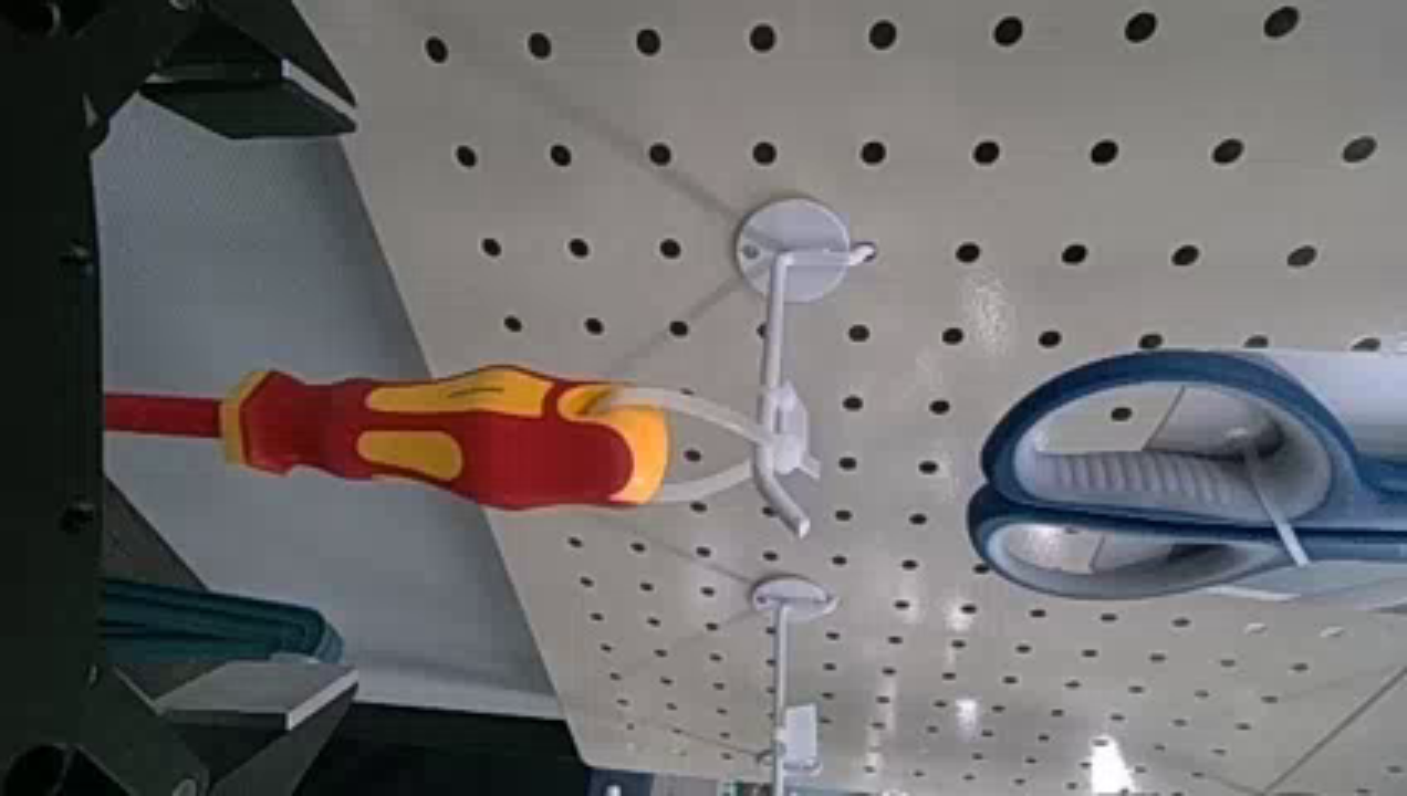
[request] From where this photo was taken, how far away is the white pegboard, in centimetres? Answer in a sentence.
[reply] In this image, the depth of the white pegboard is roughly 18.9cm.
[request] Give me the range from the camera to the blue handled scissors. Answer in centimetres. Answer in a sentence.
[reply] The camera depth at the blue handled scissors is 14.0cm.
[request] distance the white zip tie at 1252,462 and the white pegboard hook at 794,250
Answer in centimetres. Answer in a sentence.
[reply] The distance from the white zip tie at 1252,462 to the white pegboard hook at 794,250 is 12.1cm.
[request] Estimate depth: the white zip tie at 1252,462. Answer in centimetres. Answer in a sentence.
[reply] From the lens, the white zip tie at 1252,462 is about 13.6cm away.
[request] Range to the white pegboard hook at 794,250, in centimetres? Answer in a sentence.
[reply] The camera is separated from the white pegboard hook at 794,250 by 20.8cm.
